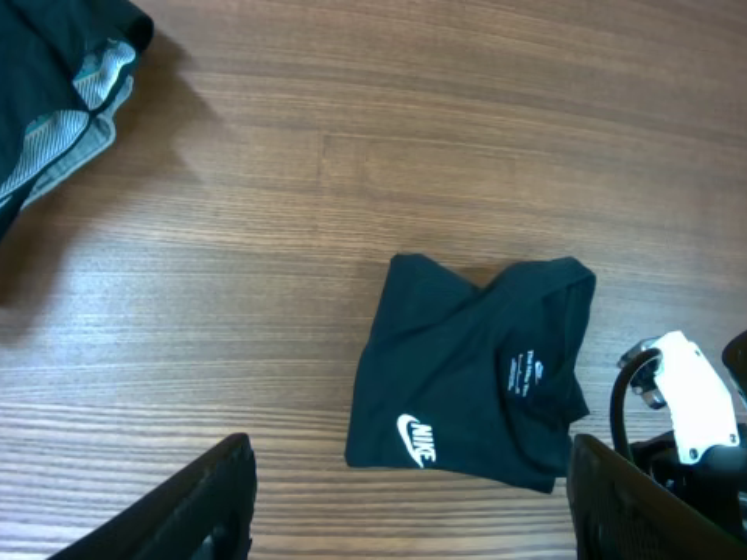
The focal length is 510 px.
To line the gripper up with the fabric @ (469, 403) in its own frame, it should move 3.9 cm right and 17.5 cm down.
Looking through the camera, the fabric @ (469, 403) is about 37.6 cm away.
